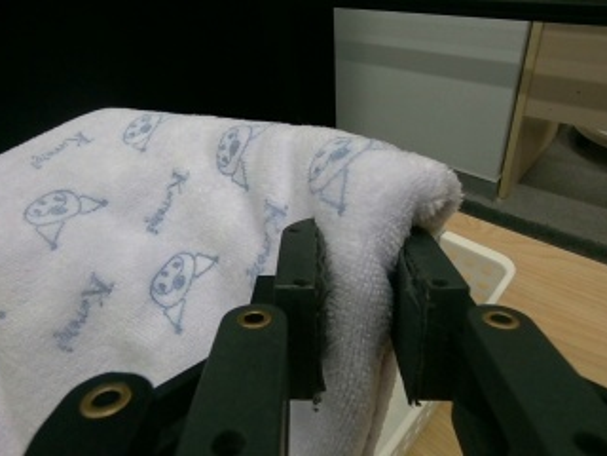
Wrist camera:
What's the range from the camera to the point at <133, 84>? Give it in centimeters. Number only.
103.4
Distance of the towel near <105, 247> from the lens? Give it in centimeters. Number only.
13.9
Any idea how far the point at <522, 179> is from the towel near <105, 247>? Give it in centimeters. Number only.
168.7
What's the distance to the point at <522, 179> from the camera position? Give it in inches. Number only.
61.0
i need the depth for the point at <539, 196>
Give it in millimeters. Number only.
1452
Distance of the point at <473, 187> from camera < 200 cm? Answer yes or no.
yes
